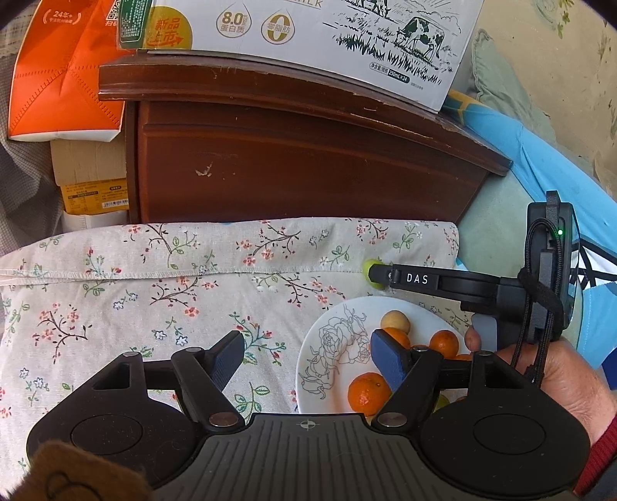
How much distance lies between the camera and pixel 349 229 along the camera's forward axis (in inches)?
11.85

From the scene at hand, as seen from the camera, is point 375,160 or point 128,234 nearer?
point 128,234

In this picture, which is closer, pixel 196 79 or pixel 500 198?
pixel 196 79

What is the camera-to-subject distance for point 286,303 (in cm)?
25.6

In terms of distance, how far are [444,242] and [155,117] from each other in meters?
0.36

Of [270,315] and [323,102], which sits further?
[270,315]

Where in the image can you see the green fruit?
(369, 264)

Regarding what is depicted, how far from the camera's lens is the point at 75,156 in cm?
25.8

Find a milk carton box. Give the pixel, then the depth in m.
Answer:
[328,34], 0.208 m

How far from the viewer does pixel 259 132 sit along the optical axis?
222 mm

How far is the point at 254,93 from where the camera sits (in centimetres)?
18.2

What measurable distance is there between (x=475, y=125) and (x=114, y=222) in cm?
59.2

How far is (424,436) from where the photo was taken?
2.06 inches

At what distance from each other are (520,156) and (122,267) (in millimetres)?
506

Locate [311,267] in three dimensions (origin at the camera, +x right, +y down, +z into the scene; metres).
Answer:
(0.002, 0.001, 0.298)

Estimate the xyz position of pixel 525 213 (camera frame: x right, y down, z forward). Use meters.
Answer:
(0.304, -0.075, 0.317)

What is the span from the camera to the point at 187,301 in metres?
0.23

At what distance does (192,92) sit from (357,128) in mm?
151

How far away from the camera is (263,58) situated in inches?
8.32

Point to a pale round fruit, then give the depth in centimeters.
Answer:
(395, 321), 24.0 centimeters

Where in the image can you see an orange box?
[65,73]

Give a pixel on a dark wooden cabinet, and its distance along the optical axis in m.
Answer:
[292, 153], 0.247 m

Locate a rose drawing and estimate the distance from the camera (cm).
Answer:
(331,347), 22.2 cm
